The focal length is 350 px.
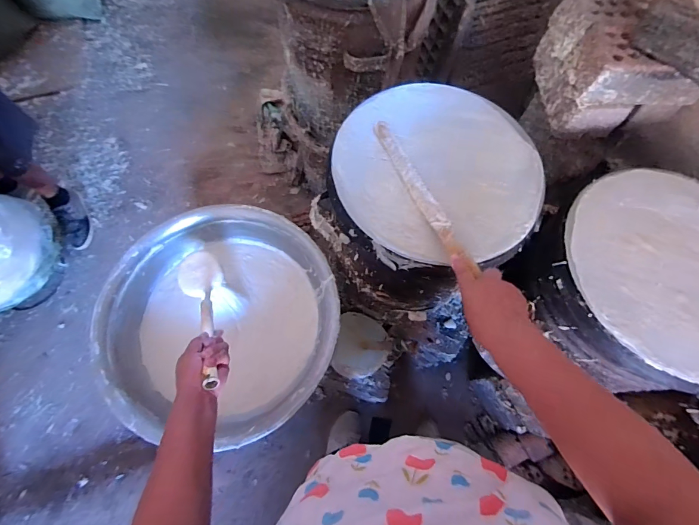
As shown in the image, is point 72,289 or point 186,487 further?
point 72,289

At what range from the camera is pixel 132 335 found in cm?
81.6

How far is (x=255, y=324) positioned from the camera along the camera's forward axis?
0.850 meters

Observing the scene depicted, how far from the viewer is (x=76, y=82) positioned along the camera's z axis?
5.542ft

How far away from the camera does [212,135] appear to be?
1670mm

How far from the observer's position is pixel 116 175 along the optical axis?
156.6 centimetres

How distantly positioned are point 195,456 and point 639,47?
38.26 inches

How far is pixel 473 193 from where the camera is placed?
584mm

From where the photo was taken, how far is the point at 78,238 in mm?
1460

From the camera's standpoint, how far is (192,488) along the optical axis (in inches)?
17.53

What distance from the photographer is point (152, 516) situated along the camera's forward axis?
40.5cm

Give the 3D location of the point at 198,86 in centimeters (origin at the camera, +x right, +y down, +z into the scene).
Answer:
(-74.5, -86.8, 172.3)

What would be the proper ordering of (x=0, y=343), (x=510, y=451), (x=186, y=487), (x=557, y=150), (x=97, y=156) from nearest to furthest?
(x=186, y=487) → (x=557, y=150) → (x=510, y=451) → (x=0, y=343) → (x=97, y=156)

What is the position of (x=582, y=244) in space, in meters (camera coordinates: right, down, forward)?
(0.384, -0.029, 0.578)

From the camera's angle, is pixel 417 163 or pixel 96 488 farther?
pixel 96 488

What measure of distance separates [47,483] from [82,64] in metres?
1.844

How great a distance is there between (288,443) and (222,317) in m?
0.672

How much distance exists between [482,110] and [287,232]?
0.483 meters

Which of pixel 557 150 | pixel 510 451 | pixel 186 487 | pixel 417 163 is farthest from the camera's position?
pixel 510 451

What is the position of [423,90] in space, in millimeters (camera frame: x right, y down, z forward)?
(140, -328, 666)

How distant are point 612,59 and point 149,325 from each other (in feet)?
3.628

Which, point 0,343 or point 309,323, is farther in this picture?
point 0,343

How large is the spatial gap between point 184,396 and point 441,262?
44.4 cm
